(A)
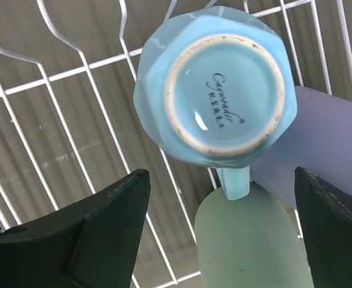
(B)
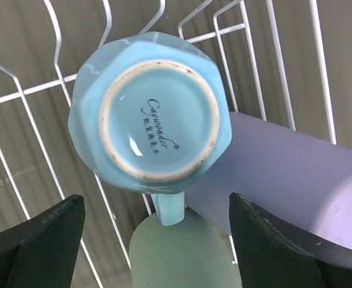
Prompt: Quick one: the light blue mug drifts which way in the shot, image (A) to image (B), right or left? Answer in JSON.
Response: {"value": "left"}

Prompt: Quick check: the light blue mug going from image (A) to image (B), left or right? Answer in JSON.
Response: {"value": "left"}

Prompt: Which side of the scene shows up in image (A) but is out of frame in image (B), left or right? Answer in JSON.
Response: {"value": "left"}

